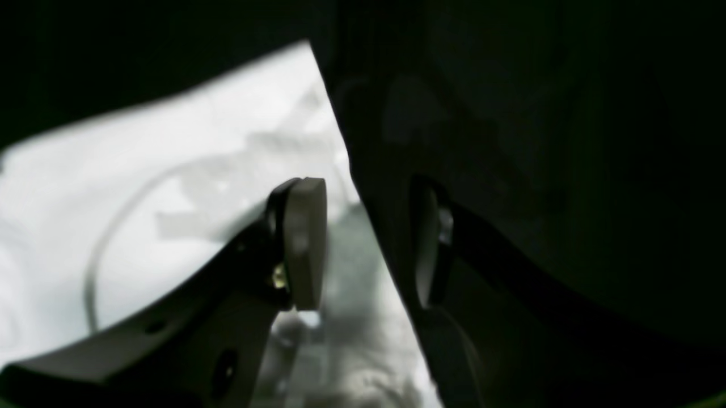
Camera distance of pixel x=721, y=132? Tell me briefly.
Depth: 15.5 cm.
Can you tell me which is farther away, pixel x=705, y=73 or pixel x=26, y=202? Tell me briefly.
Pixel x=705, y=73, it's more distant.
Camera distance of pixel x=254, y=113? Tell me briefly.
The camera is 12.9 cm from pixel x=254, y=113.
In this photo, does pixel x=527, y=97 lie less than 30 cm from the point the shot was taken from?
yes
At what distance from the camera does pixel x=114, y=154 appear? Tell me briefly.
It's 12.5 cm away.
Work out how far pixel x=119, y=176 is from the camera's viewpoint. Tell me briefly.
Maybe 12.7 cm.
